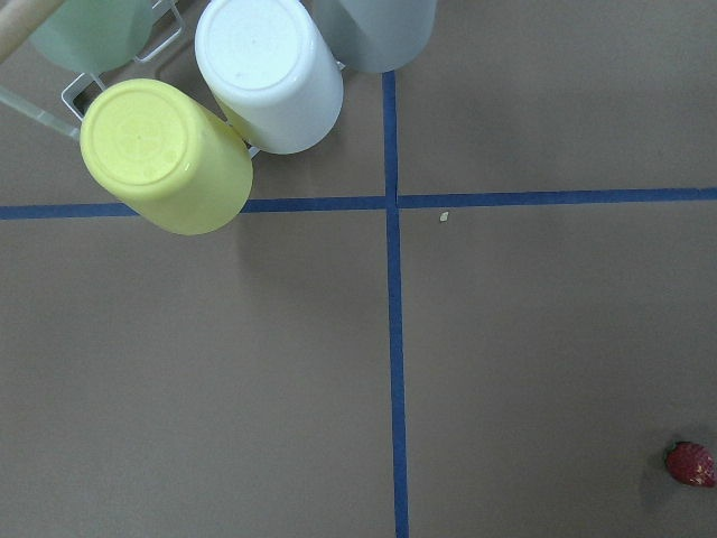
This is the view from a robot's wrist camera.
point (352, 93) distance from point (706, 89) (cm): 27.2
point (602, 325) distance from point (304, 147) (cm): 25.8
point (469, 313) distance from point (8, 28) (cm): 32.1
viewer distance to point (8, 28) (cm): 21.9
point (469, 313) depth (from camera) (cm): 39.4
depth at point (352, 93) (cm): 39.9
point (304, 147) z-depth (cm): 31.9
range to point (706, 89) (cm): 39.8
